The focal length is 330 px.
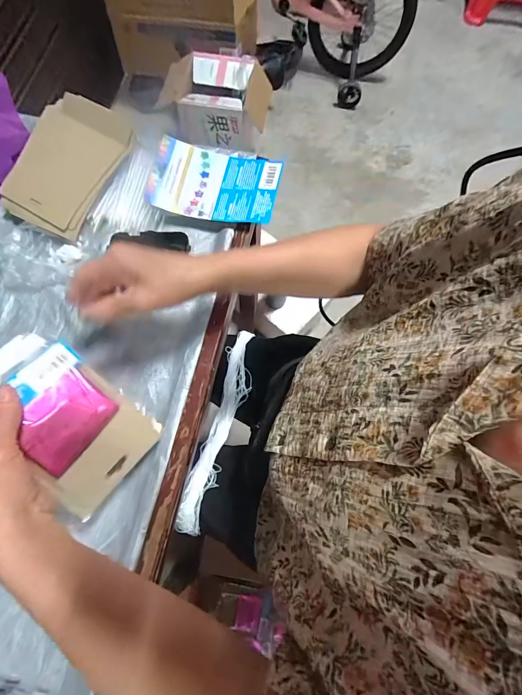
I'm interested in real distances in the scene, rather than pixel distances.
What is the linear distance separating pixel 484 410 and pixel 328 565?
0.515 feet

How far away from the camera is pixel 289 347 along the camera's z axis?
0.61 metres

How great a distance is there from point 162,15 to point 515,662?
1.79 m

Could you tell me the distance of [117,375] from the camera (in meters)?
0.41

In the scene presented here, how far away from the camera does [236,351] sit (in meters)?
0.59

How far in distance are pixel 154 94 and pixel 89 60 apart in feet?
0.94

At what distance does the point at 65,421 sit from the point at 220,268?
22.2cm

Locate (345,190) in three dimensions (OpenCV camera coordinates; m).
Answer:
(0.355, -0.665, 1.438)

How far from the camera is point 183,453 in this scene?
374mm

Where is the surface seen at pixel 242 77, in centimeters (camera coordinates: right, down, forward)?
(-7.2, -96.9, 120.5)

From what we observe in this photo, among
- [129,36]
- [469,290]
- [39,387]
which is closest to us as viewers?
[469,290]

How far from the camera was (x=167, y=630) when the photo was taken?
9.14 inches

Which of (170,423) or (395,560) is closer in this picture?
(395,560)

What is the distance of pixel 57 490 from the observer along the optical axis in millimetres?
306

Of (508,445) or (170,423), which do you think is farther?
(170,423)

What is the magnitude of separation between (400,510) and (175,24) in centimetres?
169.1

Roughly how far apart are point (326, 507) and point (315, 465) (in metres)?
0.05

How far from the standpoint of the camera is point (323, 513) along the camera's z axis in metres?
0.25

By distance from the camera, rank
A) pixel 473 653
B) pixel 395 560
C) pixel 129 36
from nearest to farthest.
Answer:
1. pixel 473 653
2. pixel 395 560
3. pixel 129 36

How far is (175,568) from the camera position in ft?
3.06

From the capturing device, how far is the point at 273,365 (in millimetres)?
594

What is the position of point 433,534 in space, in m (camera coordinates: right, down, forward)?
(0.096, 0.106, 0.186)
